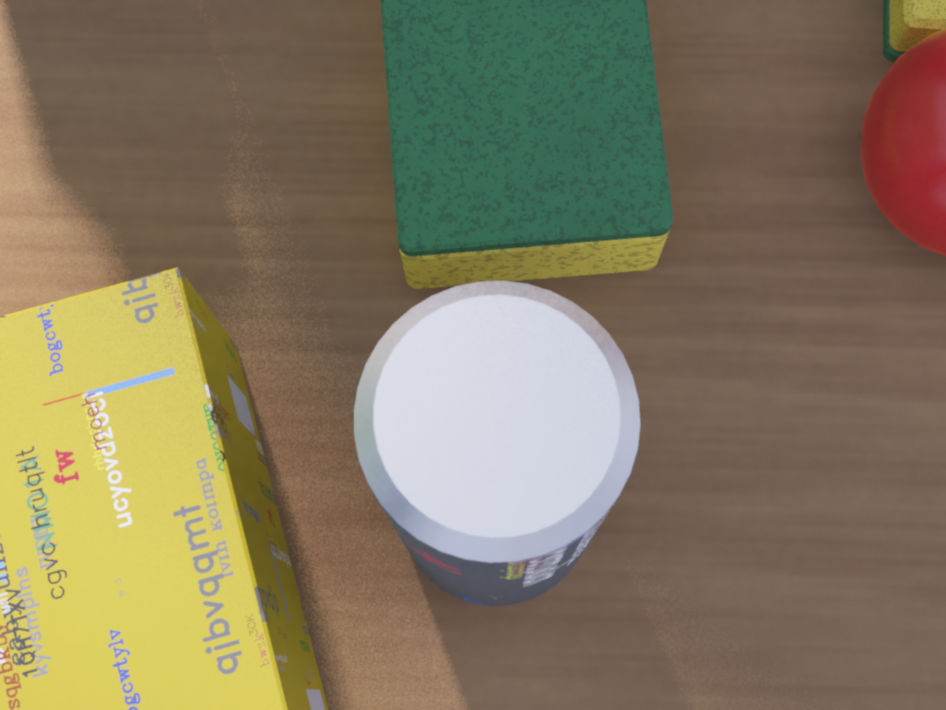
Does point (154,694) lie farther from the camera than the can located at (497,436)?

yes

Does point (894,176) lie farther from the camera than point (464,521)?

yes

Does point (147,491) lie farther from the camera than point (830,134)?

no

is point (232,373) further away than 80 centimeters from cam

no

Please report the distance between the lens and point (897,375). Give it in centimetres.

The camera is 38.4 centimeters from point (897,375).

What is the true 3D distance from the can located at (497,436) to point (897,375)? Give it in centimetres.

Around 18.1 centimeters, point to point.

